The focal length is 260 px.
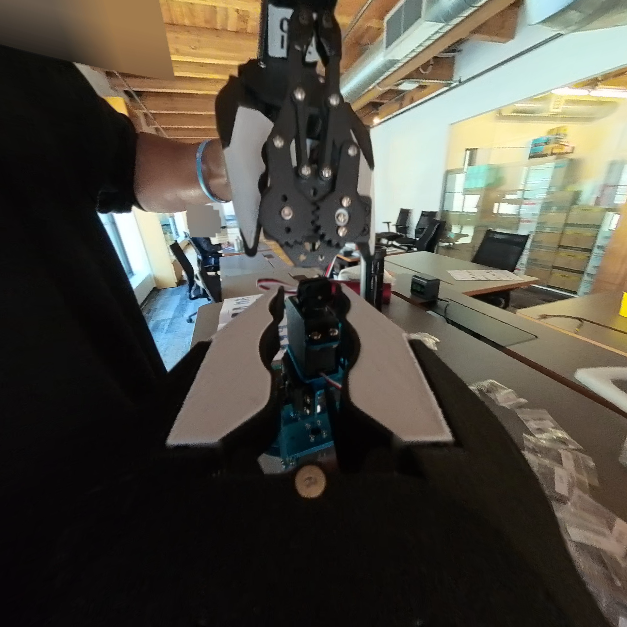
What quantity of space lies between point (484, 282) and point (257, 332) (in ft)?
6.955

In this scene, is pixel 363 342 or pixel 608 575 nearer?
pixel 363 342

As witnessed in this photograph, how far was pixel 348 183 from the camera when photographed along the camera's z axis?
0.131 meters

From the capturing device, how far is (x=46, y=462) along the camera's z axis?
0.168 metres

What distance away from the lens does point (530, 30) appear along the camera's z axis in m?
3.315

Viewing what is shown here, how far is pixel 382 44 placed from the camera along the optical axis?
309.1 cm

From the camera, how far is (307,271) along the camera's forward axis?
2.372 m

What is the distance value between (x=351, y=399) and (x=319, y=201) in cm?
9.6

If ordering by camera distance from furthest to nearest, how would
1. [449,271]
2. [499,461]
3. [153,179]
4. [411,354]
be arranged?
[449,271] > [153,179] > [411,354] > [499,461]

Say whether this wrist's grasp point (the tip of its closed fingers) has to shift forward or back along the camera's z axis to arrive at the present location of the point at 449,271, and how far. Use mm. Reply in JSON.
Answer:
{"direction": "forward", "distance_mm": 1975}

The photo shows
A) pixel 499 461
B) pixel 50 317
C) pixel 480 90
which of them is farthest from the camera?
pixel 480 90

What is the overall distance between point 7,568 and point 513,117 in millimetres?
5592

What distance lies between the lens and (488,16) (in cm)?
254.1

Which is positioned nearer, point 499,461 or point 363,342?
point 499,461

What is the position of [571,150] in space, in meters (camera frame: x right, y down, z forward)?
(3.205, -2.032, 3.270)

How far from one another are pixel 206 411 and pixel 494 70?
575.1 cm

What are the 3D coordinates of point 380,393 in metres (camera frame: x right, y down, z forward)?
(0.019, 0.022, 0.074)

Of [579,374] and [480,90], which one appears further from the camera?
[480,90]

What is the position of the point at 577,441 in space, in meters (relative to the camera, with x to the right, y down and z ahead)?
(0.318, 0.154, 0.317)

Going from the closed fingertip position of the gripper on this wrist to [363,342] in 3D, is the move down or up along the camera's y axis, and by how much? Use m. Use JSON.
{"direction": "down", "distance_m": 0.025}

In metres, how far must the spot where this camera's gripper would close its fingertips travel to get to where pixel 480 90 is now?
5.755

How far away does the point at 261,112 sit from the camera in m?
0.174

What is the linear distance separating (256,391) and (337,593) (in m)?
0.045

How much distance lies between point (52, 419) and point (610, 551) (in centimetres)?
44.4

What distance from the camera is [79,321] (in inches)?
8.40

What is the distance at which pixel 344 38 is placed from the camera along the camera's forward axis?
2.888 m

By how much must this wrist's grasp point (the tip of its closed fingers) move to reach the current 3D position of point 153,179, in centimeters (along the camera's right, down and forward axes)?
(-19.0, -14.4, 16.1)
